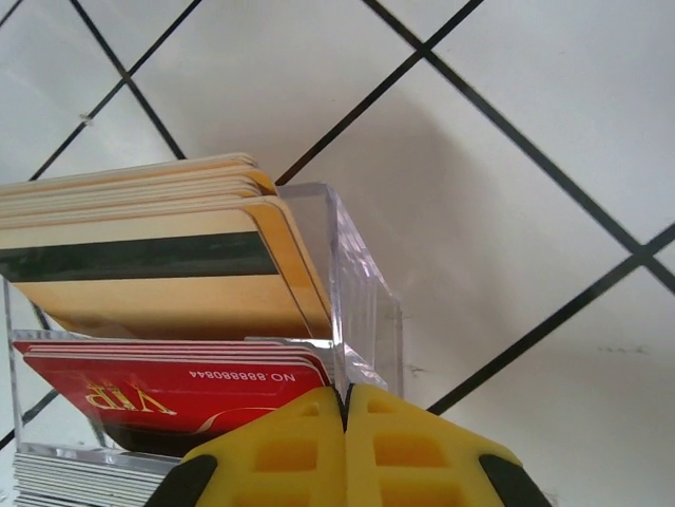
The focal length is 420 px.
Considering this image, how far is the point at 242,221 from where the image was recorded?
0.086 metres

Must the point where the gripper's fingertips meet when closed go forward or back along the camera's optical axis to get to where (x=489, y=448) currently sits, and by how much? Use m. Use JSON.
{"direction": "back", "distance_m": 0.029}

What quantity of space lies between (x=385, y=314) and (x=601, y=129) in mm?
90

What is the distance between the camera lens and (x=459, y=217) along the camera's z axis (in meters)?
0.140

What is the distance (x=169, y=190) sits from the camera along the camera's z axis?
0.089 metres

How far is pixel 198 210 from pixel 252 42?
0.401 ft

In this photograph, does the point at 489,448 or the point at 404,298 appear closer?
the point at 489,448

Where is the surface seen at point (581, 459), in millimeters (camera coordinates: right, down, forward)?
(71, 59, 120)

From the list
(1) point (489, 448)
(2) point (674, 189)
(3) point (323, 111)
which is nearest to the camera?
(1) point (489, 448)

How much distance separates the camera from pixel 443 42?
150 millimetres

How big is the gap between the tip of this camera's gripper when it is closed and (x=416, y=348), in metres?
0.053

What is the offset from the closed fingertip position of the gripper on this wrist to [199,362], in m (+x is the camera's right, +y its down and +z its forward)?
(-0.035, -0.009, 0.007)

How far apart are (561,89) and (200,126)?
140 millimetres

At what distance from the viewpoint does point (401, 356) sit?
0.141 meters

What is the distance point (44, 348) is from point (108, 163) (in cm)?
11.4

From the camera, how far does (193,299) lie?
0.106 m

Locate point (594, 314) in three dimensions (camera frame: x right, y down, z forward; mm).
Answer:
(77, 17, 124)

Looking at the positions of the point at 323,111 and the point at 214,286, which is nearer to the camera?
the point at 214,286

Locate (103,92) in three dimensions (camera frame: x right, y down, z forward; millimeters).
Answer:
(-115, -81, 203)

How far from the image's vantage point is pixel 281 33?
173 mm

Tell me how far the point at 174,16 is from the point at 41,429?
201 millimetres

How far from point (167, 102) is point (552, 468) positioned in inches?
8.07

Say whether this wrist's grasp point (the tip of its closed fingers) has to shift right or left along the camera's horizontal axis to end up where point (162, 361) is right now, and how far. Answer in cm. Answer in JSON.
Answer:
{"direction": "left", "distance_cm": 4.5}

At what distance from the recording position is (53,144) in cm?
21.0

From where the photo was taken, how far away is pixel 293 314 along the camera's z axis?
0.336 ft

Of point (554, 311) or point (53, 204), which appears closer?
point (53, 204)

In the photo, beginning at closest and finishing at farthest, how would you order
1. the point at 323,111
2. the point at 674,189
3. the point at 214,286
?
the point at 214,286, the point at 674,189, the point at 323,111
